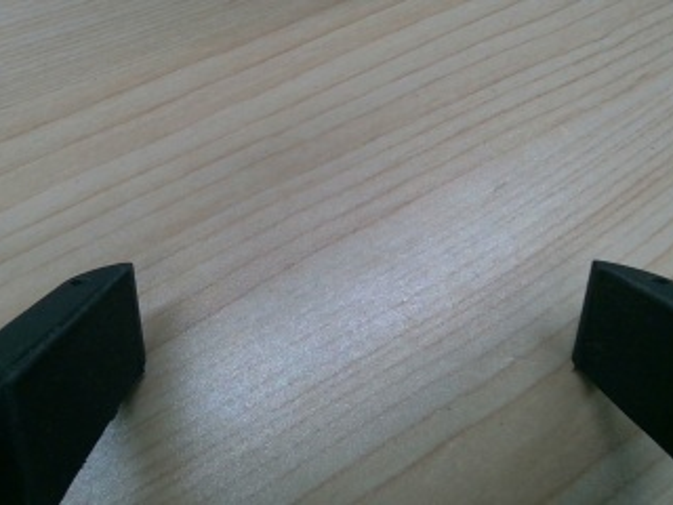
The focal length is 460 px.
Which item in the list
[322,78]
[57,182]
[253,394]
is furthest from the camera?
[322,78]

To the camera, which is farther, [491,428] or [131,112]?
[131,112]

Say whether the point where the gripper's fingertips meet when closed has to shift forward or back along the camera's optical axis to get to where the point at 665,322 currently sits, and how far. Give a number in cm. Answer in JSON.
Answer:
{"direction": "back", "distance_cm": 4.4}

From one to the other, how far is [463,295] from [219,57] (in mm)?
101

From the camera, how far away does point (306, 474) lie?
8.9 cm

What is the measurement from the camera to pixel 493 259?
113mm

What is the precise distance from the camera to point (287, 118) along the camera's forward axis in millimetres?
129

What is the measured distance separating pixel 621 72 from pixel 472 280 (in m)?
0.090

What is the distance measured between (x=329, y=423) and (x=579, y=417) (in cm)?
5.2

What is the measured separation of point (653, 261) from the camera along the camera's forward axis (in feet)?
0.376

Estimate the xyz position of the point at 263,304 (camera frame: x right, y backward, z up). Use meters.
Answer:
(-0.017, -0.105, -0.012)

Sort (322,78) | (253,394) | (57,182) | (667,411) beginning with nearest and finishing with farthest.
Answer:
(667,411)
(253,394)
(57,182)
(322,78)

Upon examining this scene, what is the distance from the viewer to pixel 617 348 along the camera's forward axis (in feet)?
0.259

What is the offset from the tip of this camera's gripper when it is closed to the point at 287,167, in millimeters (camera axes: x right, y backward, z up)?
(-15, -8, 30)

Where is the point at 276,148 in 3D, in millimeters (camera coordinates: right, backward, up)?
(-17, -124, 28)

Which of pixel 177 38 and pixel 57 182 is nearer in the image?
pixel 57 182

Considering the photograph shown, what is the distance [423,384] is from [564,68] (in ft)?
0.359

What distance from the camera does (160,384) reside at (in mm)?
95

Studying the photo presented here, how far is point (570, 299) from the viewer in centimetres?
10.9

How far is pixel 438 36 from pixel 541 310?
0.305ft

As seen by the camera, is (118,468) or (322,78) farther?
(322,78)

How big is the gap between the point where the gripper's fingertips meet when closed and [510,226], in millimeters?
44

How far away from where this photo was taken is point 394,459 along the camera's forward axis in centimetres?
9.1

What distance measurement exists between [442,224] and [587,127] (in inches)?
2.19

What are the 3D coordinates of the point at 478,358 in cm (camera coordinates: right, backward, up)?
(3.1, -10.2, -2.3)

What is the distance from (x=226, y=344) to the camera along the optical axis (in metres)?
0.100

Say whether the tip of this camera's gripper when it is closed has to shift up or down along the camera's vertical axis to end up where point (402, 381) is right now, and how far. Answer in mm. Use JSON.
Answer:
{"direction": "down", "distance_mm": 20}
